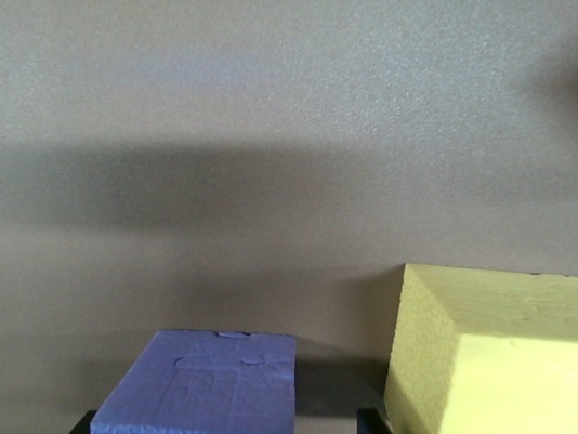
Operator: In this frame rotated by 180 degrees, is the yellow foam cube at (496, 384) to the right or left of the laid purple block at (193, 432)?
Robot: Left.
Operator: If one person said the laid purple block at (193, 432) is left of the yellow foam cube at (496, 384) and another said the yellow foam cube at (496, 384) is left of the laid purple block at (193, 432), which claim would be right, the first claim or the second claim?
Robot: The first claim.
